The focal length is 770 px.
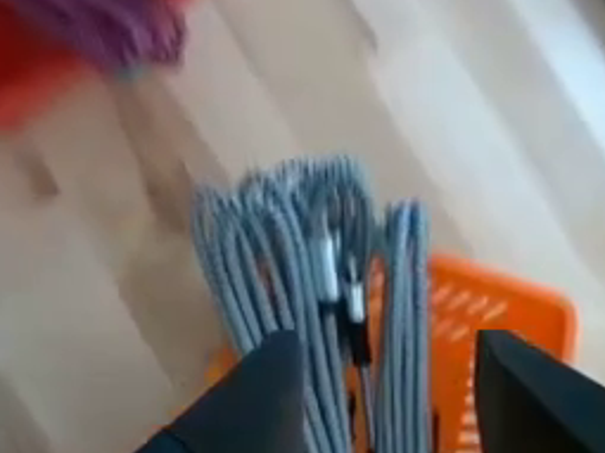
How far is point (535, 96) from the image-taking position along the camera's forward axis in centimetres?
34.3

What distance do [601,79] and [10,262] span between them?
0.27m

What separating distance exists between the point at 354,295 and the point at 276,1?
15.3 centimetres

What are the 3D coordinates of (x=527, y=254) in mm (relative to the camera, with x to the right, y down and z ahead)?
(95, 12, 320)

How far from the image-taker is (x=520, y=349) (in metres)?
0.10

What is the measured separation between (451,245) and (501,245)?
2.3 cm

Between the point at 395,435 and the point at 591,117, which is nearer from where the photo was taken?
the point at 395,435

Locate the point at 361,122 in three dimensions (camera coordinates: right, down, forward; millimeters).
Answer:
(24, -42, 315)

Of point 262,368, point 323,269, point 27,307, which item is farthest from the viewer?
point 27,307

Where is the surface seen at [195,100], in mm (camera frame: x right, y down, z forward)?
(-40, -48, 298)

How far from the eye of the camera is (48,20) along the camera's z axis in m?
0.22

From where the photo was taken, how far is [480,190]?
0.32 m

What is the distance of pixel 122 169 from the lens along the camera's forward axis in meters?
0.28

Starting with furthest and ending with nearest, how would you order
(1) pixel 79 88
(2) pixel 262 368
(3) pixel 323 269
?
(1) pixel 79 88, (3) pixel 323 269, (2) pixel 262 368

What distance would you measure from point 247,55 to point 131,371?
13.1 centimetres

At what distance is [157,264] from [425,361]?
0.11 metres

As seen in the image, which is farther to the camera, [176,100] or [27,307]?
[176,100]

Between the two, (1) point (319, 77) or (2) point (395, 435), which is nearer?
(2) point (395, 435)

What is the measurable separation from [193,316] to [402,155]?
10.8 cm

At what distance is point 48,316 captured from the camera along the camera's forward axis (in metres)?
0.26

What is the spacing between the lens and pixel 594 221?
33.4 cm

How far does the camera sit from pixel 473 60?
0.34 metres

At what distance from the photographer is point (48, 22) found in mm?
221
